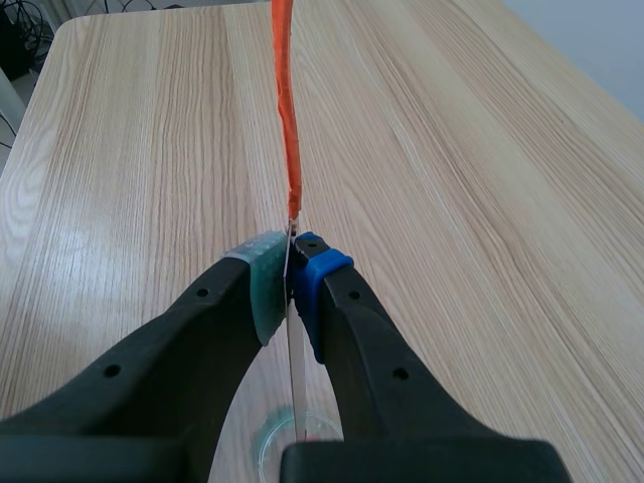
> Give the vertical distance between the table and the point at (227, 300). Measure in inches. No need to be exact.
6 in.
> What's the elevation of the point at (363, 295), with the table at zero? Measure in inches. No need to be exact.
6 in.
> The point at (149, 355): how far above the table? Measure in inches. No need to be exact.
7 in.
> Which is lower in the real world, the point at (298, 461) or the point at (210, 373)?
The point at (210, 373).
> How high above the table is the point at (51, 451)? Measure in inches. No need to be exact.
7 in.
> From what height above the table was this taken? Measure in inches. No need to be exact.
9 in.
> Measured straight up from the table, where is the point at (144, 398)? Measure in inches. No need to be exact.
7 in.
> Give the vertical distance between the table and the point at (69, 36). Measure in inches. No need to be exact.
0 in.
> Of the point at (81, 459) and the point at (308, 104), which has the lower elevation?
The point at (308, 104).
